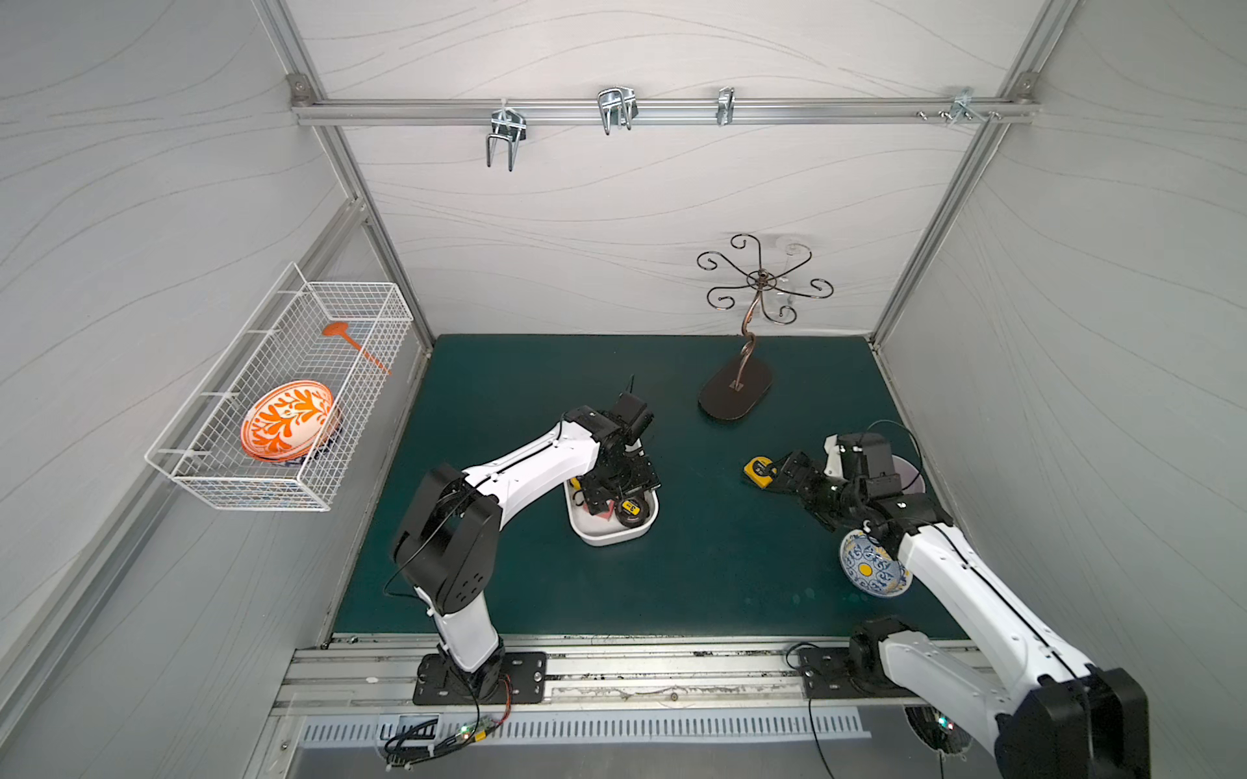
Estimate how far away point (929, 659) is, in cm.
57.8
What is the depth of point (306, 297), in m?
0.763
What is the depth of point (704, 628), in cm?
79.4
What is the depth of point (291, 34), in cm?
73.7
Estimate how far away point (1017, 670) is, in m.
0.432
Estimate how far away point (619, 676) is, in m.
0.759
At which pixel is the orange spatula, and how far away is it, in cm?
(333, 328), 79.6 cm
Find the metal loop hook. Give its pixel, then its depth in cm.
(617, 104), 78.2 cm
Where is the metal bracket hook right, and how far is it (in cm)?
(962, 105), 78.3 cm
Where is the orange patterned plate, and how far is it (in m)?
(289, 417), 0.651 m
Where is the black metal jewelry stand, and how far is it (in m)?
(736, 391), 1.110 m
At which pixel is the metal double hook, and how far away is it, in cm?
(508, 123), 79.6 cm
